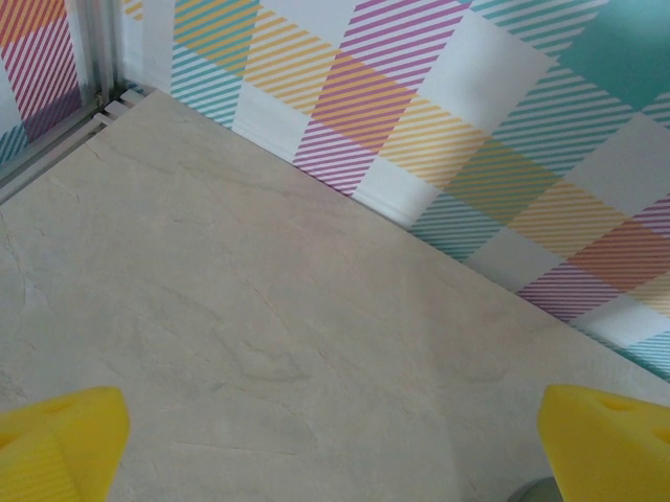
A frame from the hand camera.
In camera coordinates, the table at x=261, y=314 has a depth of 406 mm.
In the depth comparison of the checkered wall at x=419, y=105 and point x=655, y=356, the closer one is the checkered wall at x=419, y=105.
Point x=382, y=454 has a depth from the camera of 376 mm.
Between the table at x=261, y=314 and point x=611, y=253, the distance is 402 mm.
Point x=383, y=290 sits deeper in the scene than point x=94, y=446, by 394 mm.
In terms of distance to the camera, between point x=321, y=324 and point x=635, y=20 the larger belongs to point x=321, y=324.
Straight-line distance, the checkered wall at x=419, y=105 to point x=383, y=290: 204 mm.
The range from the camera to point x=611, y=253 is 468 mm.
